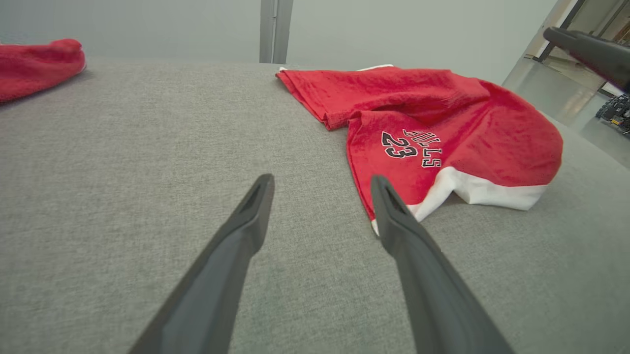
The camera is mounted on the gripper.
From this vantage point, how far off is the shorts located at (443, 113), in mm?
Approx. 274 millimeters.
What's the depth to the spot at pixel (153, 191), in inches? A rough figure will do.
Approx. 6 inches.
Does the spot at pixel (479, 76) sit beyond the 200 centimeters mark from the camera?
No.
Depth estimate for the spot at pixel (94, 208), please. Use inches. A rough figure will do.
Approx. 6 inches.
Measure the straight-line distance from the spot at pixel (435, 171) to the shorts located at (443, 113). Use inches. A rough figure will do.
Approx. 4 inches.
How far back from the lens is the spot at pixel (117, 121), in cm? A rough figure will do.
Approx. 20 centimeters.
